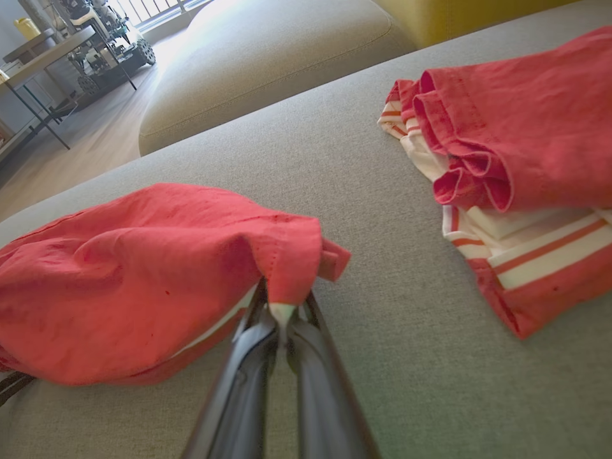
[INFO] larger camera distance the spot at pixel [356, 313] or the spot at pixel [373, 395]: the spot at pixel [356, 313]
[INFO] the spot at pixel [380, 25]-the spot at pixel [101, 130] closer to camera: the spot at pixel [380, 25]
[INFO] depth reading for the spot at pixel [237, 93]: 56.5 centimeters
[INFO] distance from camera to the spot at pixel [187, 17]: 294.4 centimeters
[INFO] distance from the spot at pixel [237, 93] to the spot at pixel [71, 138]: 193.6 centimeters
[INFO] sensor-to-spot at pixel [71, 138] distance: 189.2 centimeters
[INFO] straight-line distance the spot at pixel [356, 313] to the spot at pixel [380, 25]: 56.6 centimeters
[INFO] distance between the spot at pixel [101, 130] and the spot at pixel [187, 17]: 186.8 centimeters
